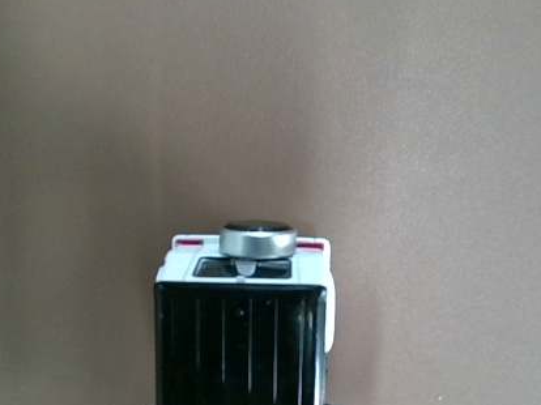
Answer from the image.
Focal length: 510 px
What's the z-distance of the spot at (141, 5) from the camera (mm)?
Its depth is about 161 mm.
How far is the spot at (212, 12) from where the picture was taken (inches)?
The camera is 6 in from the spot at (212, 12).
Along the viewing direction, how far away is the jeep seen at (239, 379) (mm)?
The depth is 120 mm.
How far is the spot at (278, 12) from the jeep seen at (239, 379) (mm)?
The distance is about 109 mm.
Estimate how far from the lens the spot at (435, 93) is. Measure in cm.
16 cm from the camera.
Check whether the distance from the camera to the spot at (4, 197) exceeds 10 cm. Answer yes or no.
yes
